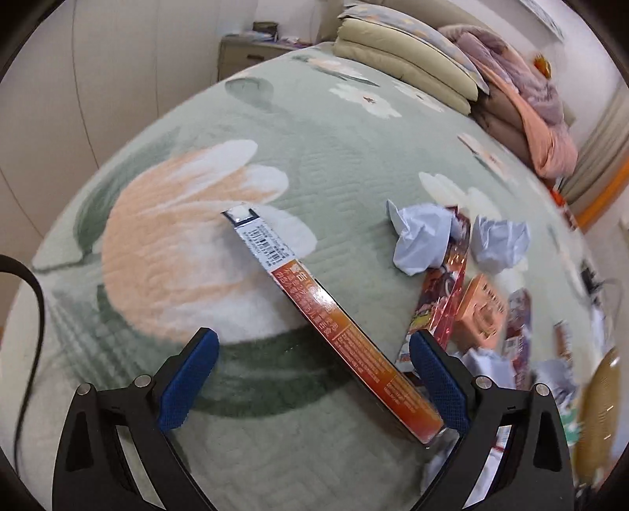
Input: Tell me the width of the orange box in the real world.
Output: 0.6 inches
